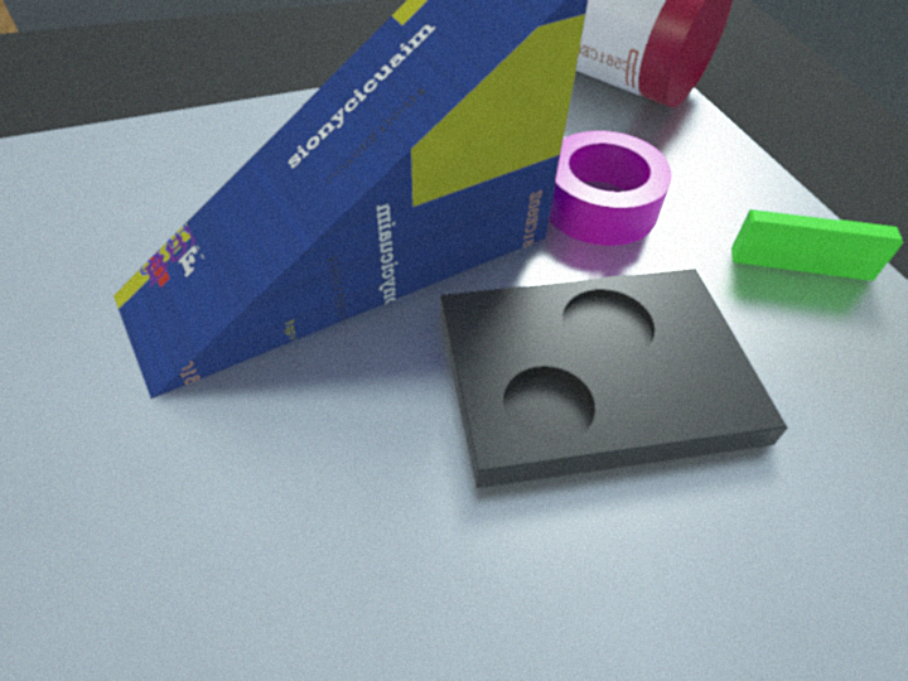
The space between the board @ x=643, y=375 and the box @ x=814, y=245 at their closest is 0.9 inches.
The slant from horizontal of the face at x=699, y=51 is 90°.
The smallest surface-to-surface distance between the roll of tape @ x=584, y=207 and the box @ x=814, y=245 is 1.1 inches.
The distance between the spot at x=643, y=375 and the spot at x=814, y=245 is 3.6 inches.
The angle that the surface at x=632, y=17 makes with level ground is 62°.
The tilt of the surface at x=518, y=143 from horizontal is 90°.
